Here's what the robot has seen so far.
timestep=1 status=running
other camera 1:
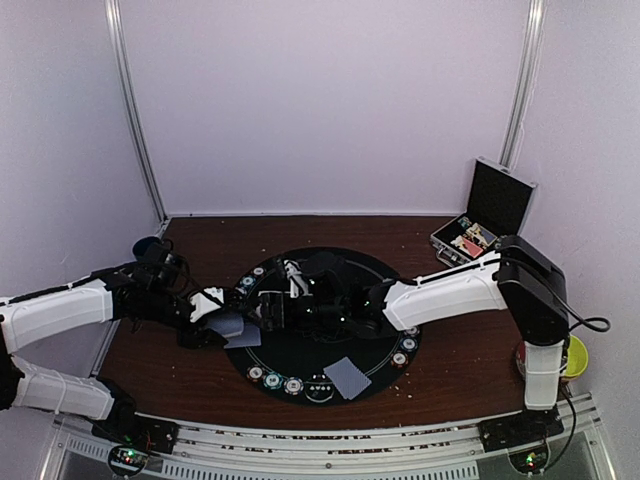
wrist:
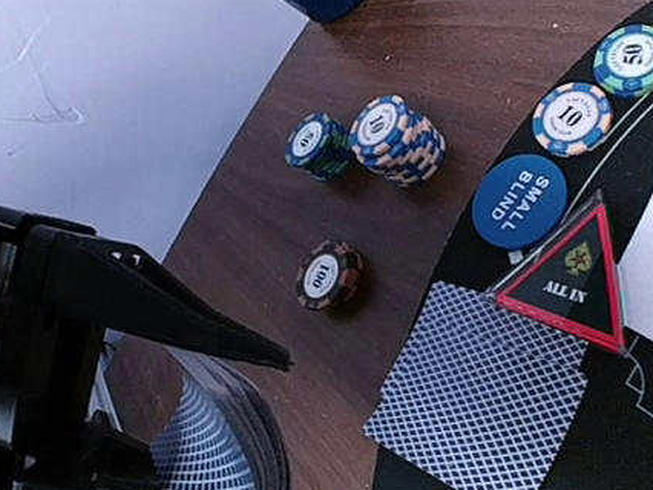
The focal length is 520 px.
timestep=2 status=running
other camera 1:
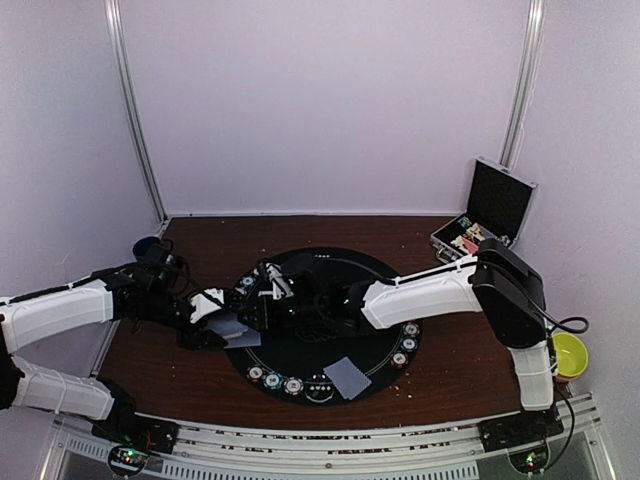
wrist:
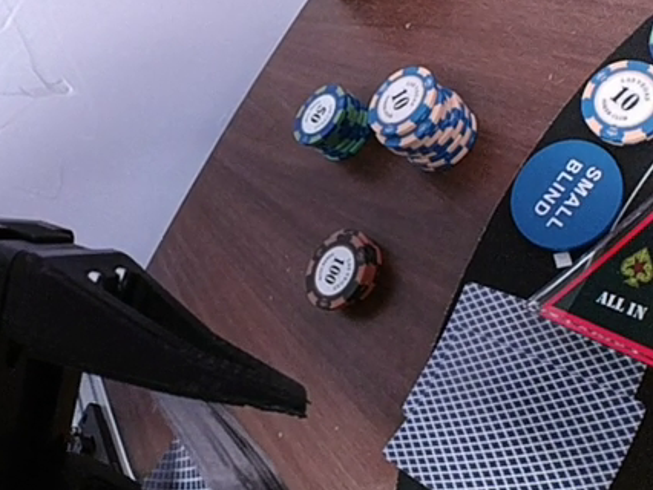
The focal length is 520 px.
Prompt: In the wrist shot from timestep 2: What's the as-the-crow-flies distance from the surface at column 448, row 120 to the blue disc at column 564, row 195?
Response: 6.8 centimetres.

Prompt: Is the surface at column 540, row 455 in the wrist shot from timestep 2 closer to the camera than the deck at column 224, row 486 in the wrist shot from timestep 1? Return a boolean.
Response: False

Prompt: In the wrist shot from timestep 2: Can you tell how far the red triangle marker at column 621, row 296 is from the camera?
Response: 16.4 centimetres.

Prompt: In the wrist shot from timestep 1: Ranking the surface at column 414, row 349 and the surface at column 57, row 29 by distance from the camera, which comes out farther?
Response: The surface at column 57, row 29.

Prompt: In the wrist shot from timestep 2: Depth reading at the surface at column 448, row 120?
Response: 23.5 centimetres.

